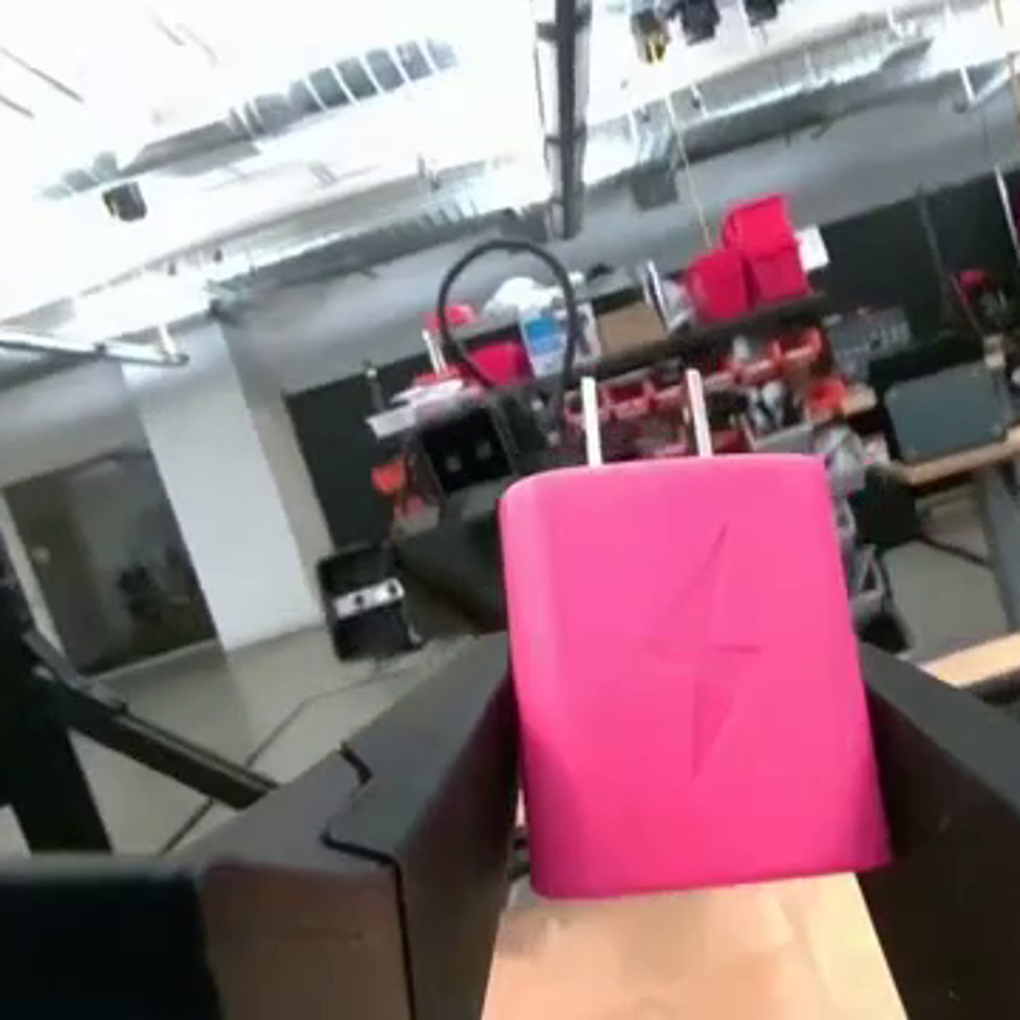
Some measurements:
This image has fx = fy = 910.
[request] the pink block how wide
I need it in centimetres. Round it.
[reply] 3 centimeters
